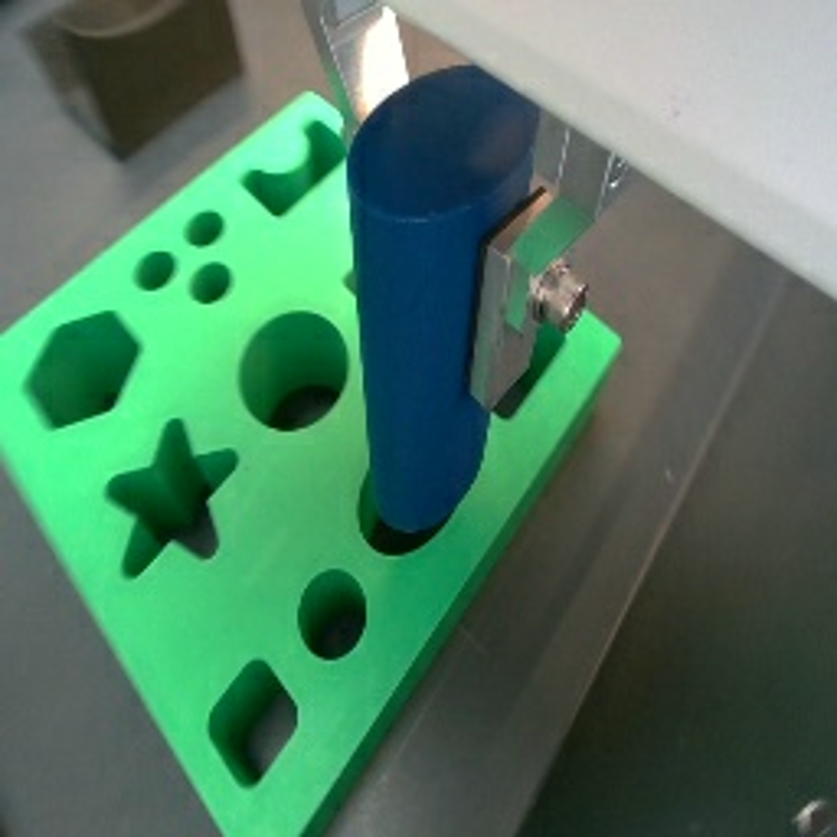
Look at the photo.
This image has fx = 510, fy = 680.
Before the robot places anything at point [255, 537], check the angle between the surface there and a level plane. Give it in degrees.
approx. 0°
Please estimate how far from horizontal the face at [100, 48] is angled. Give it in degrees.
approx. 89°
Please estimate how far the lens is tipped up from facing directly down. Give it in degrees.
approx. 32°
